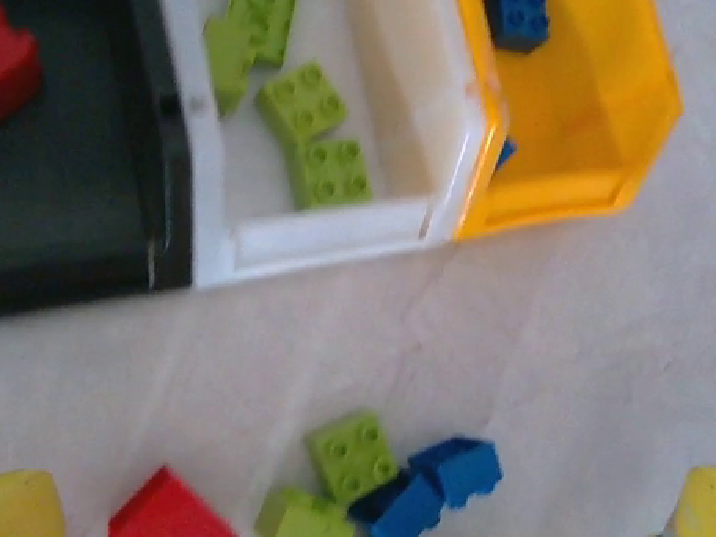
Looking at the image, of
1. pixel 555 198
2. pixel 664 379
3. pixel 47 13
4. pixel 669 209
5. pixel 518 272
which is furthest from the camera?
pixel 669 209

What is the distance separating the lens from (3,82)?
0.232m

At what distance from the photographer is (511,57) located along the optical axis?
0.364m

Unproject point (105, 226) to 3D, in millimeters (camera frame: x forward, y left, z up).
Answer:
(264, 108, 18)

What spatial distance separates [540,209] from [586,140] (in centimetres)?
6.8

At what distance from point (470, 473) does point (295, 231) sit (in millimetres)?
136

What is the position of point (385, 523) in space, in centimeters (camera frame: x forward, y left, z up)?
(26.1, -1.2, -10.9)

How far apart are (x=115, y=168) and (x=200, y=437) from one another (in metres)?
0.123

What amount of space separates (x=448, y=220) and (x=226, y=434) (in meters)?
0.139

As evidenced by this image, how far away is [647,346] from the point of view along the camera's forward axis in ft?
1.232

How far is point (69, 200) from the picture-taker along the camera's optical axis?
0.260 m

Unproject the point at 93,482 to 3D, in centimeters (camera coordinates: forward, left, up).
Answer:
(25.0, 10.7, -8.7)

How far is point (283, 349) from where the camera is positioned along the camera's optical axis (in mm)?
288

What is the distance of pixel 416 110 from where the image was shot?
284 mm

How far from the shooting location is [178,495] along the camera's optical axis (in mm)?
232

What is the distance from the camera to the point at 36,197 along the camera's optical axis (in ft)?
0.839

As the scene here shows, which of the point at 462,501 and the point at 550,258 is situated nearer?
the point at 462,501

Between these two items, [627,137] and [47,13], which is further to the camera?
[627,137]

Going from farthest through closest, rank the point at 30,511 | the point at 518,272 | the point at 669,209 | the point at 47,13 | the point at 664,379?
1. the point at 669,209
2. the point at 664,379
3. the point at 518,272
4. the point at 47,13
5. the point at 30,511

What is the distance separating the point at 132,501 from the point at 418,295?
0.534ft

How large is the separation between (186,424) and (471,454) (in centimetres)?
12.9

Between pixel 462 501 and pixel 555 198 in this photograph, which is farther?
pixel 555 198

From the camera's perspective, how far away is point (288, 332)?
0.290 metres
